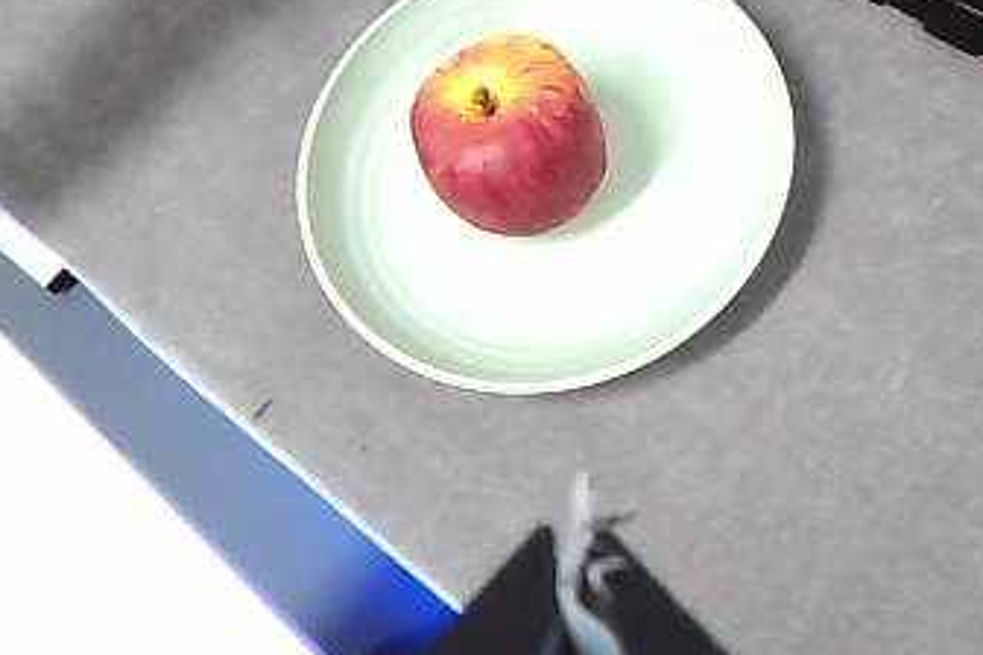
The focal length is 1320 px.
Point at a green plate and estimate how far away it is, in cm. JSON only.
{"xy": [569, 308], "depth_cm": 51.7}
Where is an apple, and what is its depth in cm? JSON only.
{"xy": [504, 118], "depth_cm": 47.7}
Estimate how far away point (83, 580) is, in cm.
51.0
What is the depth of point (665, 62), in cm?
55.0
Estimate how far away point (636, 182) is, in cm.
53.6
